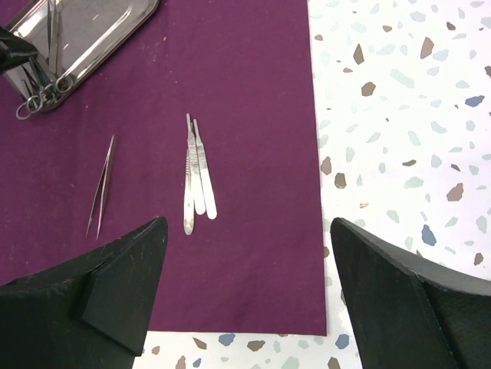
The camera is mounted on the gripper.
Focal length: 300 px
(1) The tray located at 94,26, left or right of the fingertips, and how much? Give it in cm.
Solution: 22.2 to the left
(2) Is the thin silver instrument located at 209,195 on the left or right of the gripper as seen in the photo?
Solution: left
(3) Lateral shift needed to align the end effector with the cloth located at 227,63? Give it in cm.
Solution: 2.9 to the left
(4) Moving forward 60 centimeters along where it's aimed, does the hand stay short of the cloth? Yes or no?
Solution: no
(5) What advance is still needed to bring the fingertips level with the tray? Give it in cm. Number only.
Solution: 36.5
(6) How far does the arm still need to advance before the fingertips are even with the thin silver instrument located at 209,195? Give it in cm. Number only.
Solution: 13.6
